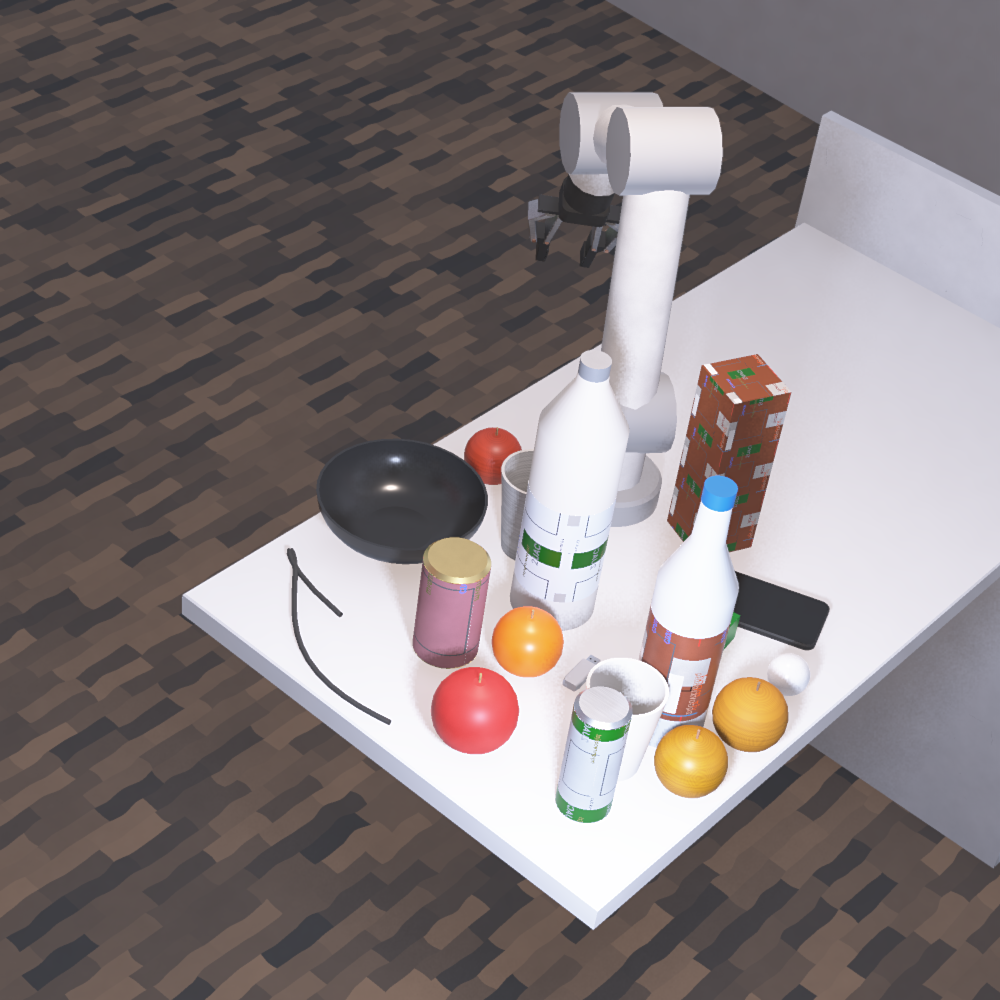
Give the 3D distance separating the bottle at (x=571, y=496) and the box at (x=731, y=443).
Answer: 0.22 m
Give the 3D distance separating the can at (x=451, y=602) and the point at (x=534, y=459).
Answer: 0.16 m
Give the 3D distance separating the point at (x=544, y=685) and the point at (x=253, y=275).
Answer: 2.08 m
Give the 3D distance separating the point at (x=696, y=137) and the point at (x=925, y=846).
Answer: 1.43 m
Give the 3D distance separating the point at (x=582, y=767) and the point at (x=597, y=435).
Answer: 0.32 m
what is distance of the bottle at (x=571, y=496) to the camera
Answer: 2.05 m
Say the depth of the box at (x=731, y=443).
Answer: 2.17 m
